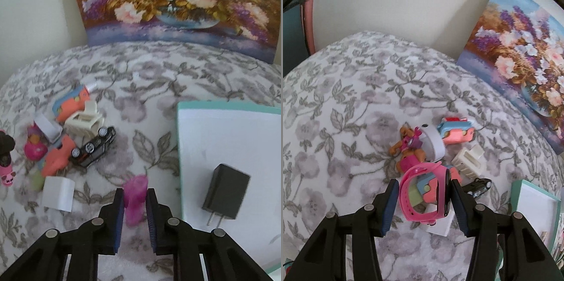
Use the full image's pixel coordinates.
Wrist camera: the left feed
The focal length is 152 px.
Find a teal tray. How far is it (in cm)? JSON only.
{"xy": [238, 109], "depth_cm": 17.8}
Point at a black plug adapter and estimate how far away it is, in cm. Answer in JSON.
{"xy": [226, 194], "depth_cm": 12.7}
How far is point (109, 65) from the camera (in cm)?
31.0
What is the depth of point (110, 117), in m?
0.233
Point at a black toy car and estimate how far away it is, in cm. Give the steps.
Position in the image: (94, 149)
Endpoints: (73, 164), (116, 131)
Size in the image = sqrt((116 - 73)^2 + (164 - 131)^2) = 54 px
True size: about 6.9 cm
Depth = focal length * true size / size in the image = 152 * 6.9 / 54 = 19.4 cm
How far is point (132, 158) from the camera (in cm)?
19.7
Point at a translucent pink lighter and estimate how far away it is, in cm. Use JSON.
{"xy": [136, 201], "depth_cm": 11.5}
